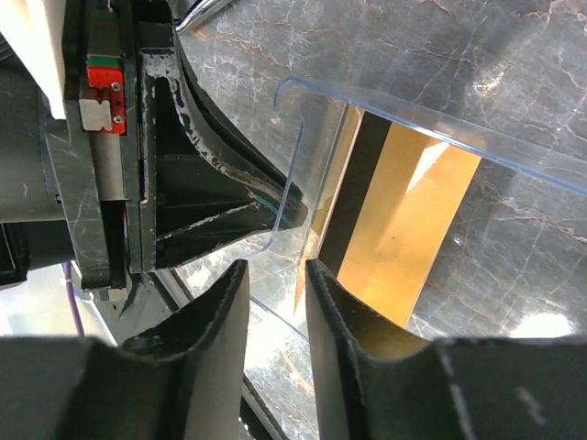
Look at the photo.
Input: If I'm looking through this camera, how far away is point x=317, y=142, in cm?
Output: around 21.3 cm
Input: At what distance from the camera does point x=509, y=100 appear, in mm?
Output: around 154 mm
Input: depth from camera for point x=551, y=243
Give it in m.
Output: around 0.154 m
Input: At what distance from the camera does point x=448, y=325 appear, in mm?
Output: around 185 mm
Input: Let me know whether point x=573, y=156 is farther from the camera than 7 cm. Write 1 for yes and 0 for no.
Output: 1
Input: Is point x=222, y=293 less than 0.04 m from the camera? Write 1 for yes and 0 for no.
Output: 0
